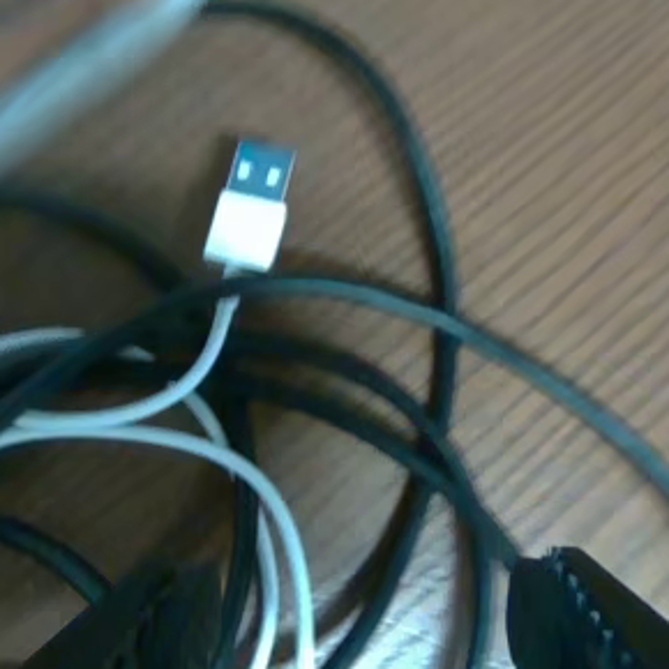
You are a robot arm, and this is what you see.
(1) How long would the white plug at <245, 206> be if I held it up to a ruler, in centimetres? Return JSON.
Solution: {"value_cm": 2.7}
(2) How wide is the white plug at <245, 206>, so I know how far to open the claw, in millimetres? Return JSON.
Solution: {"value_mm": 14}
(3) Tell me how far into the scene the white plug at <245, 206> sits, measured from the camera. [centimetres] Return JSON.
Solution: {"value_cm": 14.9}
